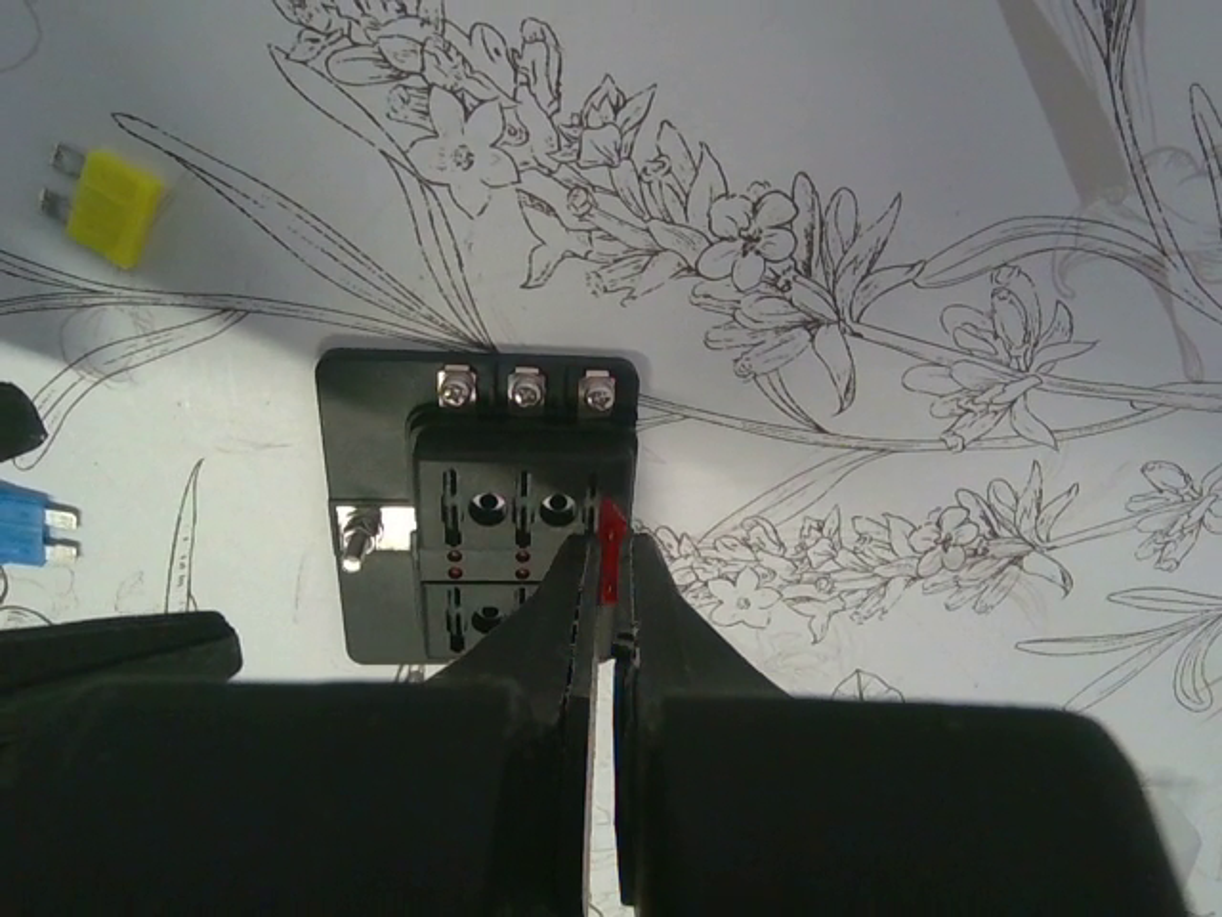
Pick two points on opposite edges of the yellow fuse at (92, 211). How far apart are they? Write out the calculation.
Physical size: about 1.9 cm
Edges: (78, 241), (119, 159)
Size in the image = sqrt((119 - 78)^2 + (241 - 159)^2) = 92 px
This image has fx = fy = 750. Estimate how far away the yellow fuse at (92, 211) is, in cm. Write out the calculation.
Distance = focal length * physical size / size in the image = 750 * 1.9 / 92 = 15.5 cm
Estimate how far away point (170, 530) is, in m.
0.179
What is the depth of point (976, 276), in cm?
17.0
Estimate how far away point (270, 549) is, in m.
0.184
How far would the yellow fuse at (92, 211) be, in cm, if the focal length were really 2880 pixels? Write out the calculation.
Distance = focal length * physical size / size in the image = 2880 * 1.9 / 92 = 59.5 cm
